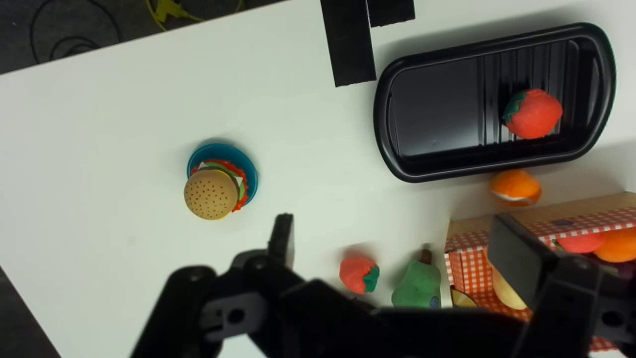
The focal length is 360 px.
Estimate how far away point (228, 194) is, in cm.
45.7
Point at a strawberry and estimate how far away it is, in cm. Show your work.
Position in the image: (536, 114)
Endpoints: (509, 100), (553, 129)
Apparent size = √((553 − 509)² + (129 − 100)²) = 53 px
Physical size ≈ 5.7 cm
Depth = focal length × physical size ÷ apparent size = 360 × 5.7 ÷ 53 = 38.7 cm
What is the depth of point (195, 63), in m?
0.450
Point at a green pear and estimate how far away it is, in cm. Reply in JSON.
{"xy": [417, 286], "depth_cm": 49.9}
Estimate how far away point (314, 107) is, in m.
0.455
